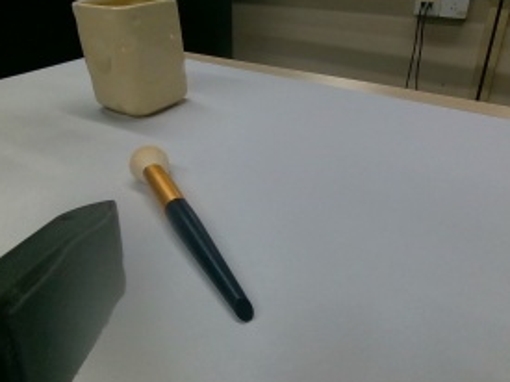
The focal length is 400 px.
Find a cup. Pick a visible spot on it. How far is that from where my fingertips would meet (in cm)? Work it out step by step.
Where the fingertips would meet: pixel (312, 210), depth ≈ 11.2 cm
Cup: pixel (127, 23), depth ≈ 36.8 cm
Ahead = object depth − fingertip depth = 36.8 − 11.2 = 25.6 cm
Right of the fingertips ≈ -15.0 cm
Down from the fingertips ≈ -15.6 cm
Total distance = √(ahead² + right² + down²) = √(25.6² + (-15.0)² + (-15.6)²) = 33.5 cm
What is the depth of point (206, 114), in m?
0.426
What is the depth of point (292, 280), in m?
0.219
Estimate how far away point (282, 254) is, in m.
0.237
